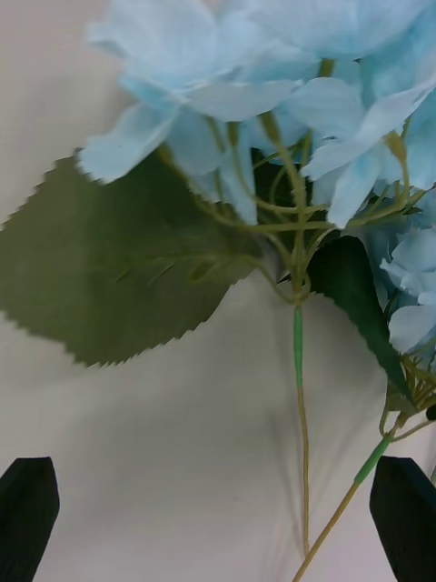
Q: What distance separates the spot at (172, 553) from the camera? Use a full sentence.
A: Relative to the camera, the spot at (172, 553) sits at a depth of 8in.
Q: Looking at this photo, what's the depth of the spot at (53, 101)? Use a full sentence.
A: The depth of the spot at (53, 101) is 5in.
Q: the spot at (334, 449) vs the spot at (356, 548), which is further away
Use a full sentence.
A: Depth comparison of the spot at (334, 449) and the spot at (356, 548): the farther is the spot at (356, 548).
